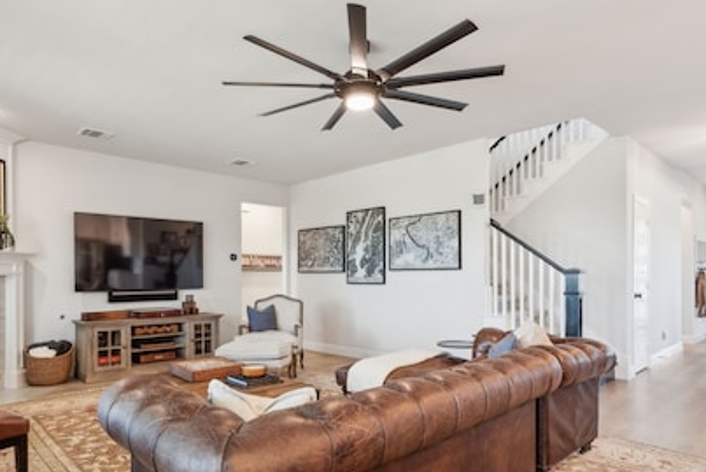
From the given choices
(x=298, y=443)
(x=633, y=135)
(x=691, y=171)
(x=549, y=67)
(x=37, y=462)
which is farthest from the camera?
(x=691, y=171)

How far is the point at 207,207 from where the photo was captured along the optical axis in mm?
6687

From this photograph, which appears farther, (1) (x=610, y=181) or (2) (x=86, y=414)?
(1) (x=610, y=181)

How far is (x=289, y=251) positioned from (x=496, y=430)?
5801 millimetres

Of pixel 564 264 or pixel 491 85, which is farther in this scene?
pixel 564 264

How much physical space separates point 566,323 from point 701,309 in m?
4.96

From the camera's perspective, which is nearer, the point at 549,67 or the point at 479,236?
the point at 549,67

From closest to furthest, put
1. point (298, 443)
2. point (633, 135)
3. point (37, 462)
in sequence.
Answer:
point (298, 443)
point (37, 462)
point (633, 135)

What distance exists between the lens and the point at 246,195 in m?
7.19

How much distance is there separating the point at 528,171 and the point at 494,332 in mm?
3188

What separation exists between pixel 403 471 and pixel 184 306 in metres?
4.96

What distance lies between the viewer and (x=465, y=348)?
457 centimetres

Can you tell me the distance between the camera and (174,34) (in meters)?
3.03

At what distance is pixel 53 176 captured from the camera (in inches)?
209

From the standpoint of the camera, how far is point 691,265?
802 cm

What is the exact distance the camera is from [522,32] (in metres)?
3.10

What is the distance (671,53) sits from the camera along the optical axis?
3.44 metres

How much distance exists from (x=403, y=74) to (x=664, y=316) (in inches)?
203

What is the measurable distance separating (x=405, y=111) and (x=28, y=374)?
458 cm

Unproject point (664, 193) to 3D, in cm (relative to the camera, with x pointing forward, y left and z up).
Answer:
(667, -410, 51)

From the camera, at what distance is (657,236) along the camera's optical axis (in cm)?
632

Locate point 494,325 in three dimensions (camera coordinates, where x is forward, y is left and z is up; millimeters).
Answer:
(5085, -1482, -964)

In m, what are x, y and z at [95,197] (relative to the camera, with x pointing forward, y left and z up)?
(5.62, 3.05, 0.43)
